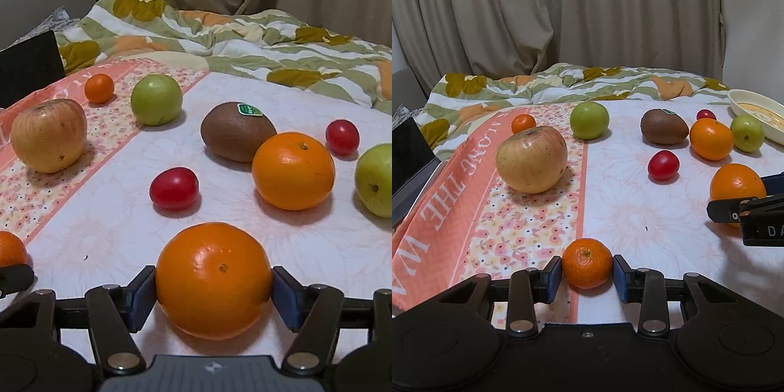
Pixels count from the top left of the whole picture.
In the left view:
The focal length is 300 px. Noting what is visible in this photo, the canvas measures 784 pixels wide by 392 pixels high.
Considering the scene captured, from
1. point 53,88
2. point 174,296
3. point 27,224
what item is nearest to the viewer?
point 174,296

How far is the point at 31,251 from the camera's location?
0.200 metres

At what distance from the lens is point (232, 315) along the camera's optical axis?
12.5cm

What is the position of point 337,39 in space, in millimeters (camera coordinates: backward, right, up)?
(-991, 538, 613)

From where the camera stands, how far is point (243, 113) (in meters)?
0.230

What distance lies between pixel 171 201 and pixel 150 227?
0.023 metres

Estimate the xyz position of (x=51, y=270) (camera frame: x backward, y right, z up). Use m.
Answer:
(-0.187, -0.098, -0.050)

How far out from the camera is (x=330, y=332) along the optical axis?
66mm

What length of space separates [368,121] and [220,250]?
0.820 ft

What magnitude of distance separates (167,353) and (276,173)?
0.126 meters

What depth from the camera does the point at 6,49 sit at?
2.433ft

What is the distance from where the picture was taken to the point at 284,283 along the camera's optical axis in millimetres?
115

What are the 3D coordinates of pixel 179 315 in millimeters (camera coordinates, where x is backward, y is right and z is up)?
(-130, -8, -53)

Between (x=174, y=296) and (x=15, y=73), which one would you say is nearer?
(x=174, y=296)

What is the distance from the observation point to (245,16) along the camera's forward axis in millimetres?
1128

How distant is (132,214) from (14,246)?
0.089m

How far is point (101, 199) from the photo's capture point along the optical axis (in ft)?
0.761

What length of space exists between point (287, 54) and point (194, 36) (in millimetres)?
319

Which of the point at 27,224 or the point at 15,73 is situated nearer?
the point at 27,224

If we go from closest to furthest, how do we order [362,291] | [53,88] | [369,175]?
[362,291]
[369,175]
[53,88]

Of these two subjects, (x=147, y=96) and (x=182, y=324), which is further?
(x=147, y=96)

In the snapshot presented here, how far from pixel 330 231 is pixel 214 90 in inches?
8.68

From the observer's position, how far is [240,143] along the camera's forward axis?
22.9cm
